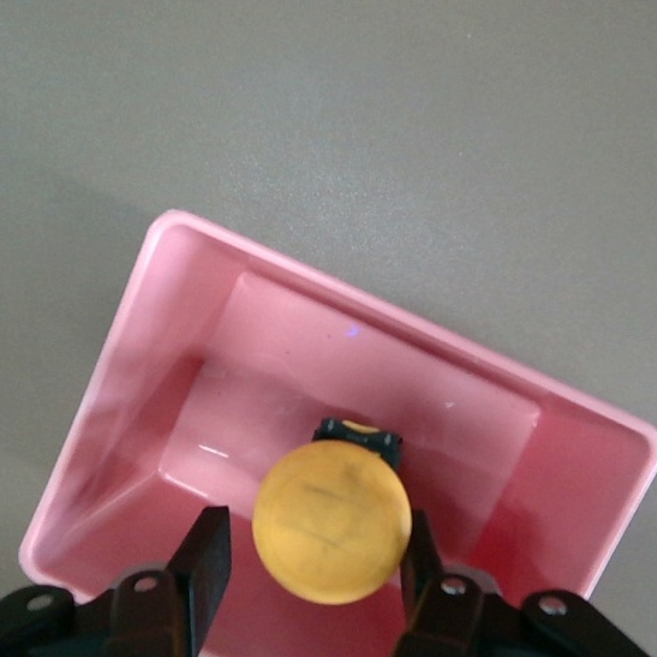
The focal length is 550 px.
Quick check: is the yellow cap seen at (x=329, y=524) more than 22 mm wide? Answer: yes
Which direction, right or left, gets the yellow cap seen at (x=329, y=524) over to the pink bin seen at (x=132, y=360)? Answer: left
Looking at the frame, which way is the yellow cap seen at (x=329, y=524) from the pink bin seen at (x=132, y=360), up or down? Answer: down
